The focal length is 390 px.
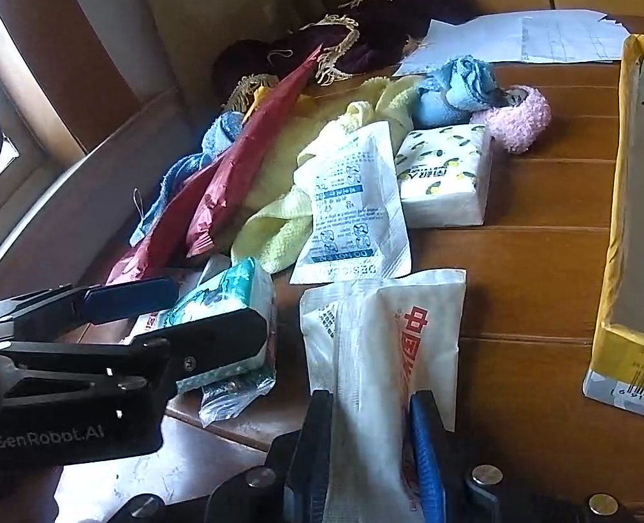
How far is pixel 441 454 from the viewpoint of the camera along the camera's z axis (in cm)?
8.0

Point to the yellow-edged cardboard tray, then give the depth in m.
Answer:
(607, 302), 0.086 m

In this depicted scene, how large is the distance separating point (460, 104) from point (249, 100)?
1.043 feet

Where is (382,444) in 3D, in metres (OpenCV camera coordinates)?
(0.017, 0.053, 0.104)

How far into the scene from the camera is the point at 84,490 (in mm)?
169

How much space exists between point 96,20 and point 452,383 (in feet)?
1.800

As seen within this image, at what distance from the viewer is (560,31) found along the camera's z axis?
368mm

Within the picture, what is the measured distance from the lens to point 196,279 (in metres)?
0.242

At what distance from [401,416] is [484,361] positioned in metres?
0.047

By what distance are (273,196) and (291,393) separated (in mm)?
125

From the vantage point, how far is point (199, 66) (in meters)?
0.480

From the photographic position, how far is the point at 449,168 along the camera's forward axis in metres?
0.188

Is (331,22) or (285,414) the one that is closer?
(285,414)

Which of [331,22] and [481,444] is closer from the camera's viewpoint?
[481,444]

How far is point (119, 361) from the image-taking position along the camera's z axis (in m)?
0.100

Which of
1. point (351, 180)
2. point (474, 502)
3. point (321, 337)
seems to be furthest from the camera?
point (351, 180)

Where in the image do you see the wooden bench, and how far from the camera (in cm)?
[524, 308], 14.4 cm

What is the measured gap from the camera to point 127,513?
61 millimetres

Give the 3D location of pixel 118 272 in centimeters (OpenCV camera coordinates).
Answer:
(-14.8, 0.5, 25.8)
